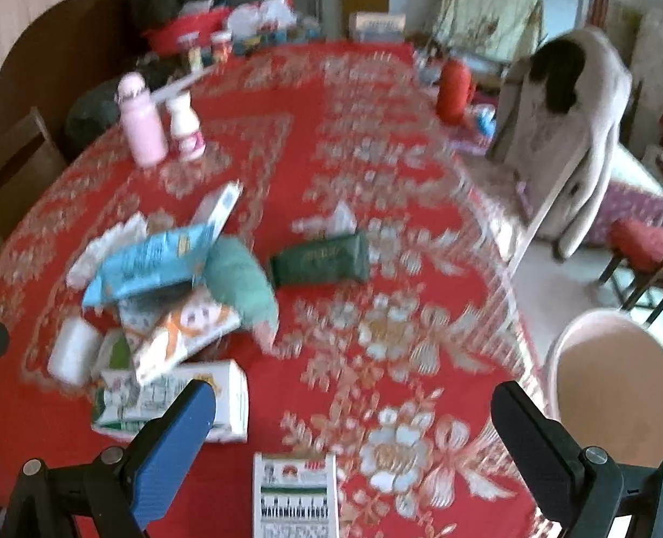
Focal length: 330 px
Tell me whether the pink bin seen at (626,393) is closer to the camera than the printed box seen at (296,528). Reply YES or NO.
NO.
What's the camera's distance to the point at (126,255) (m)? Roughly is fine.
0.26 metres.
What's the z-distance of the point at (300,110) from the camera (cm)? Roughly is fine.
62 centimetres.
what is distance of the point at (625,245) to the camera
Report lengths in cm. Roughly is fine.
98 centimetres.
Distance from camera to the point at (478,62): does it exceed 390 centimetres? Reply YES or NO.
NO.
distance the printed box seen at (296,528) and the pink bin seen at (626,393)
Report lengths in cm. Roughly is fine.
50 centimetres.
